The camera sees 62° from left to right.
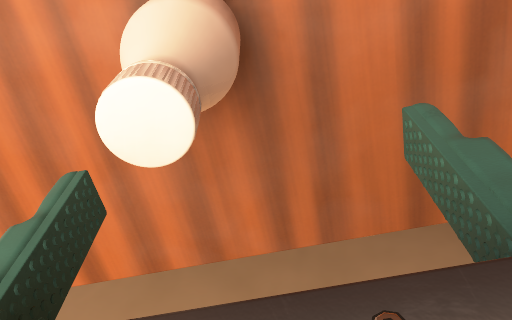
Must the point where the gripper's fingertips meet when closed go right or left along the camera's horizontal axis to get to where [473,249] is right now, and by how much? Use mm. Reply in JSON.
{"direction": "right", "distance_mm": 57}

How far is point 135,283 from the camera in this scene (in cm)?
90.9

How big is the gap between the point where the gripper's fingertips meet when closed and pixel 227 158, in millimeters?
146

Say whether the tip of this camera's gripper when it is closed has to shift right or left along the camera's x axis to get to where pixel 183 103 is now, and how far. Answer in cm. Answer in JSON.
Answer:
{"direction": "left", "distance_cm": 2.0}

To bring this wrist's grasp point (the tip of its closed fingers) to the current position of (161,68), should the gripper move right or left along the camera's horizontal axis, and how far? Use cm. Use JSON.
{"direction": "left", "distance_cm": 2.9}

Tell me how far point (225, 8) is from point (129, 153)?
0.387ft

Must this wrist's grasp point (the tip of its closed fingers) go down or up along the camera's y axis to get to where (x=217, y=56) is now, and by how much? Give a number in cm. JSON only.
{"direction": "up", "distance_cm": 4.7}

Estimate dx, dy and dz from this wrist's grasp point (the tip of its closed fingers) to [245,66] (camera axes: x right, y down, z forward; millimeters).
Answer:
(-3, -59, 114)

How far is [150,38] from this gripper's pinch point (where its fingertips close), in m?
0.07

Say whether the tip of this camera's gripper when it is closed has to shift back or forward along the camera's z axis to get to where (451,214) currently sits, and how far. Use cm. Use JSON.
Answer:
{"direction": "back", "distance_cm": 4.0}

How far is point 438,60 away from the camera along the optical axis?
267mm

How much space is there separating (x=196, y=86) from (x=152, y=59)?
0.02 meters

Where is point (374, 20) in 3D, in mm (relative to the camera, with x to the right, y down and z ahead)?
(71, -83, 255)

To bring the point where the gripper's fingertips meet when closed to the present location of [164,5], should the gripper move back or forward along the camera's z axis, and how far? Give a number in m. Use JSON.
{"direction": "forward", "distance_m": 0.042}

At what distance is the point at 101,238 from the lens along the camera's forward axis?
1.082ft

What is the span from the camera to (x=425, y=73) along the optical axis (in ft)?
0.89

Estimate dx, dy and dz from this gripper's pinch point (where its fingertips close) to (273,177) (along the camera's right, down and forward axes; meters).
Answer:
(0.016, 0.011, 0.153)

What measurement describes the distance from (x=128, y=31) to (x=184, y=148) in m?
0.08

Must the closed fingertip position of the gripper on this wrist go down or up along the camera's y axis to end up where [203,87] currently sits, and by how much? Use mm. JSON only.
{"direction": "up", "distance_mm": 31}

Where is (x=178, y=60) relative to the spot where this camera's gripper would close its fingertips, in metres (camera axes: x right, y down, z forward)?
(-0.027, -0.040, 0.015)
